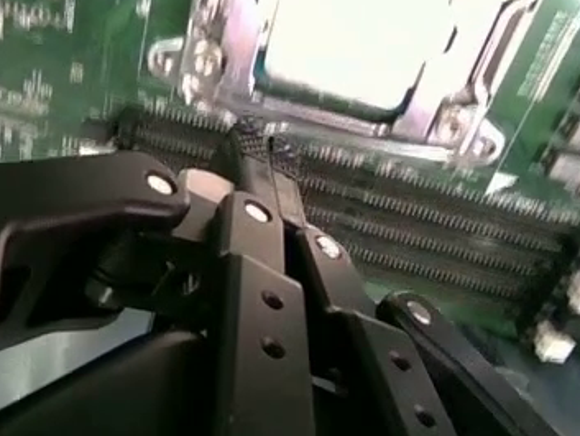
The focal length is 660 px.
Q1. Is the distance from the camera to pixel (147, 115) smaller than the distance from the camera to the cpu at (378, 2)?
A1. no

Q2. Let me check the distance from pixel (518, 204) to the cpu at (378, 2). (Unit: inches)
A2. 3.0

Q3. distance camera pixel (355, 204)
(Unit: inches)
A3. 8.0

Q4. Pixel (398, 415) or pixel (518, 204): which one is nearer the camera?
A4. pixel (398, 415)

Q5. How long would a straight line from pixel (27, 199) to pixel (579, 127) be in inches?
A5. 5.8

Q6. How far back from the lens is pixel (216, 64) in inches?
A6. 7.0

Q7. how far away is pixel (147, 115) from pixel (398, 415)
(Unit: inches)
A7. 5.3

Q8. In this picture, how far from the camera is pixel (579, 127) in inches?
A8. 7.1

